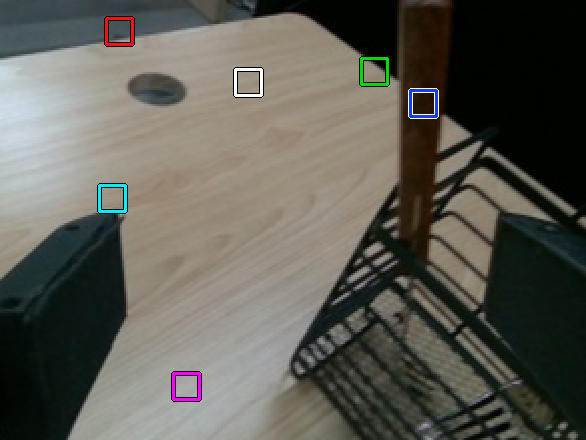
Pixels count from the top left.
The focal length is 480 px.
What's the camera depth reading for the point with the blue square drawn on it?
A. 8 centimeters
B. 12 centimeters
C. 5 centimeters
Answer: B.
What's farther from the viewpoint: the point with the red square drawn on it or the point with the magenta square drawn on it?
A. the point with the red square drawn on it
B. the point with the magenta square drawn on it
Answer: A.
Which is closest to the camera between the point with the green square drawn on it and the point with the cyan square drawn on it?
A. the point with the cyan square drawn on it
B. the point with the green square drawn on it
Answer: A.
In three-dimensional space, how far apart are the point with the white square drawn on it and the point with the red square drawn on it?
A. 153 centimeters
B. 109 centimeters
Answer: A.
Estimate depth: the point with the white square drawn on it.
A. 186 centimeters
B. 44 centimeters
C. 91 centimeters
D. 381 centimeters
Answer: B.
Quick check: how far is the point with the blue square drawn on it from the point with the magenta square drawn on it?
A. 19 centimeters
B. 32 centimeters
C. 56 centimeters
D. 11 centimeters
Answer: A.
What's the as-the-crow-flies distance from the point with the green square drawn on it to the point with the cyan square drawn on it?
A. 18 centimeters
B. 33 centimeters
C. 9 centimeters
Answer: B.
